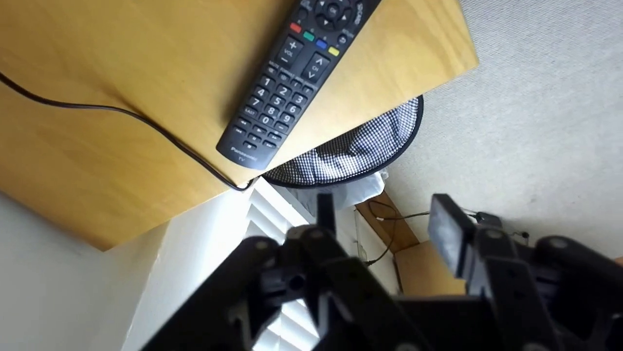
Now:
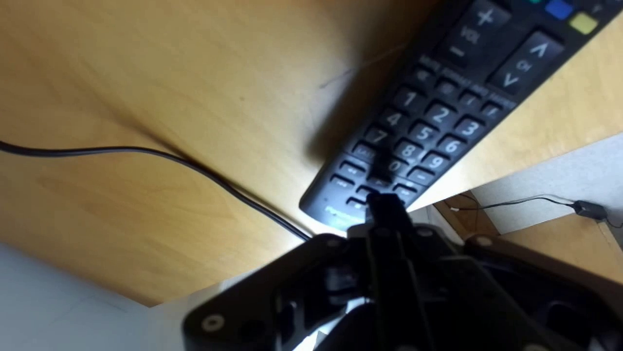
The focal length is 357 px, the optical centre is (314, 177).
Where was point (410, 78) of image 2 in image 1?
[265, 71]
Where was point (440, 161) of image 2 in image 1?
[288, 117]
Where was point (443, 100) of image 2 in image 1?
[284, 84]
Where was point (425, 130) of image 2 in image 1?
[277, 99]
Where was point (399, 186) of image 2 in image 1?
[270, 133]
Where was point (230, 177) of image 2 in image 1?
[173, 132]
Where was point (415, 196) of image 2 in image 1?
[281, 141]
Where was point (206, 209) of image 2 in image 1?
[156, 157]
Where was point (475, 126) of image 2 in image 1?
[301, 98]
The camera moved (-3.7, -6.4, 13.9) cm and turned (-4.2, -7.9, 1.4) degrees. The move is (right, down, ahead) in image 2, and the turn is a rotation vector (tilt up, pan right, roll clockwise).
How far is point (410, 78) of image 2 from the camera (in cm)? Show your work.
In image 1: (265, 71)
Lens distortion: small
With the camera's turn undone = (265, 71) rotated by (4.2, 7.9, -1.4) degrees = (311, 44)
Disparity in x = 311 - 410 = -99 px
Pixels from centre = 311 - 314 = -3 px
Depth = (focal length · move right - pixels from centre · move ahead) / disparity = (357 · (-3.7) - (-3) · 13.9) / (-99) = (-1320.9 - (-41.7)) / (-99) = -1279.2 / (-99) = 12.9 cm
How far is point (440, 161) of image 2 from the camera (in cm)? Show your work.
In image 1: (288, 117)
Lens distortion: small
With the camera's turn undone = (288, 117) rotated by (4.2, 7.9, -1.4) degrees = (335, 90)
Disparity in x = 335 - 440 = -105 px
Pixels from centre = 335 - 314 = 21 px
Depth = (focal length · move right - pixels from centre · move ahead) / disparity = (357 · (-3.7) - 21 · 13.9) / (-105) = (-1320.9 - 291.9) / (-105) = -1612.8 / (-105) = 15.4 cm
